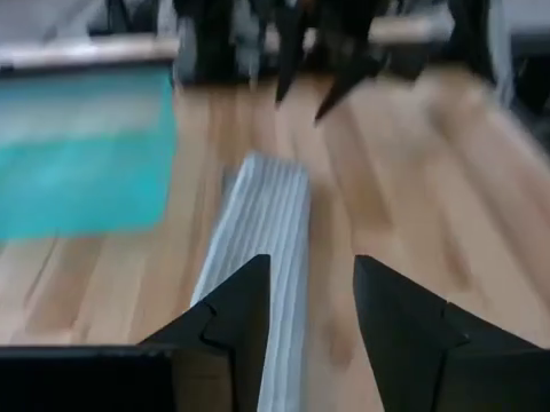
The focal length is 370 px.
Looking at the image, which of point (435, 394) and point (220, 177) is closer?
point (435, 394)

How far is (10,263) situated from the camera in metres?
0.331

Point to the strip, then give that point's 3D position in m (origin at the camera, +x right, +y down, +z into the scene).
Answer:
[264,218], at (-0.010, 0.011, 0.329)

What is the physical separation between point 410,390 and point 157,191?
30.7 cm

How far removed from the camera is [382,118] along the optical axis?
1.504 feet

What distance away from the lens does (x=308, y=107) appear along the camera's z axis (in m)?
0.486

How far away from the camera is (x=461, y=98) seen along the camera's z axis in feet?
1.576

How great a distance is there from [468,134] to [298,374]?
0.340 metres

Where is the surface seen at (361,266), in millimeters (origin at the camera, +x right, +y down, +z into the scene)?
(23, 16, 97)

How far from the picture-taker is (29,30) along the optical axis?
320.4 centimetres

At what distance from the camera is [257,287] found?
0.266 feet

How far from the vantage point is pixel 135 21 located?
62.44 inches

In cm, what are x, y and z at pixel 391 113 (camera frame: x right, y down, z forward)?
(14.6, -11.6, 46.4)

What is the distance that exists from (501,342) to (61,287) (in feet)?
1.091

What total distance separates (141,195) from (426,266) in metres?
0.250

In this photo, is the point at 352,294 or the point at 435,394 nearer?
the point at 435,394

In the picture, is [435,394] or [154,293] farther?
[154,293]

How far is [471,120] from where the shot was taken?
1.452 feet
